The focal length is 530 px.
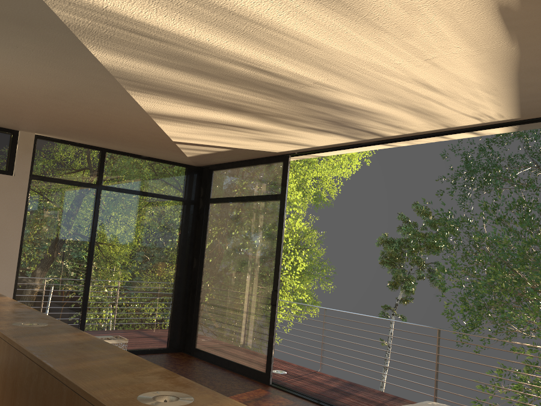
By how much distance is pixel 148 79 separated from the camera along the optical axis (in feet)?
7.53

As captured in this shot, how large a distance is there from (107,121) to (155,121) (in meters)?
0.57

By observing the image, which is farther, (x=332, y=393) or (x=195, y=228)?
(x=195, y=228)

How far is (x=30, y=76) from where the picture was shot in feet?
8.27

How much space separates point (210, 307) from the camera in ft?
22.0

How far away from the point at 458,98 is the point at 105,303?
5.03 m

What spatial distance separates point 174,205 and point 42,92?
13.8 ft

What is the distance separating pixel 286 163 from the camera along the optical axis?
5.88 meters

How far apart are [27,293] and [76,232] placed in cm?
84

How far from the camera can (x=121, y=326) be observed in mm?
6619

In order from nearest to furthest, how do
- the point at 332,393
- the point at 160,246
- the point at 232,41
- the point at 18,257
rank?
1. the point at 232,41
2. the point at 332,393
3. the point at 18,257
4. the point at 160,246

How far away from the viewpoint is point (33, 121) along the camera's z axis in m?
4.67

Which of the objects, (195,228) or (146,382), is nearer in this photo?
(146,382)

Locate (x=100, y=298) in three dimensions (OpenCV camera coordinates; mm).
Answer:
(-2029, 1143, 6468)

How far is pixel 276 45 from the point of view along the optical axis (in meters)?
1.84

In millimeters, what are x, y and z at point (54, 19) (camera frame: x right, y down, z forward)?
(-621, -528, 1562)

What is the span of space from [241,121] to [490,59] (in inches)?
70.4

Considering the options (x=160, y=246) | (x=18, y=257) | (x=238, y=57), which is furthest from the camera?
(x=160, y=246)

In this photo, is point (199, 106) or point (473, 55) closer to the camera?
point (473, 55)

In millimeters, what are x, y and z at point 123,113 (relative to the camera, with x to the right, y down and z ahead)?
(-890, -544, 3272)

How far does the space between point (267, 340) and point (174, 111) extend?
3.38 meters

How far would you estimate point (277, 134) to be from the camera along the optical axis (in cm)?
420

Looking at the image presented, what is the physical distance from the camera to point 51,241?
615 cm
